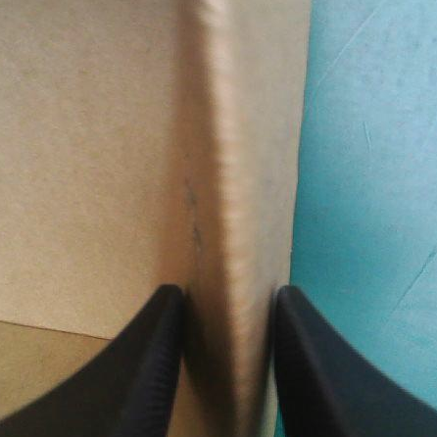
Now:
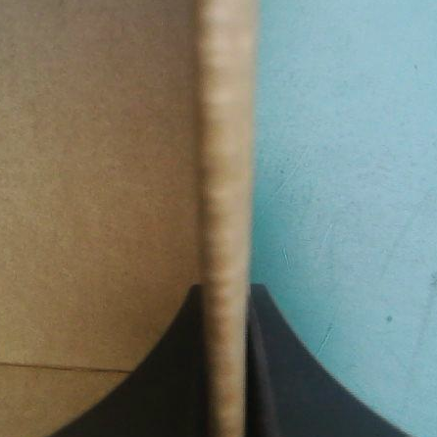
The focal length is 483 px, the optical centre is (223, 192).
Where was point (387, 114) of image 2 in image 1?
out of view
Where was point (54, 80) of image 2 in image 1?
out of view
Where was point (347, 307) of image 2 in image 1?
out of view
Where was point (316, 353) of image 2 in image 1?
[407, 289]
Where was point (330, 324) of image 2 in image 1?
[434, 249]
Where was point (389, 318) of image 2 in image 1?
out of view
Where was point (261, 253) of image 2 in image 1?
[326, 132]
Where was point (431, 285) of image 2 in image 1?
out of view
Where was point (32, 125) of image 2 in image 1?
out of view
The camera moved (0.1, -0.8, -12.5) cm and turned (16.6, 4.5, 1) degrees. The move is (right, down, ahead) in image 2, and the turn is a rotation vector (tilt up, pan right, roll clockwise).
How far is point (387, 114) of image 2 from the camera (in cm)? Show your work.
Match in image 1: out of view, so can't triangulate
Depth ≈ 33.8 cm
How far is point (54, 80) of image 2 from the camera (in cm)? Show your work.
Match in image 1: out of view, so can't triangulate
Depth ≈ 15.5 cm
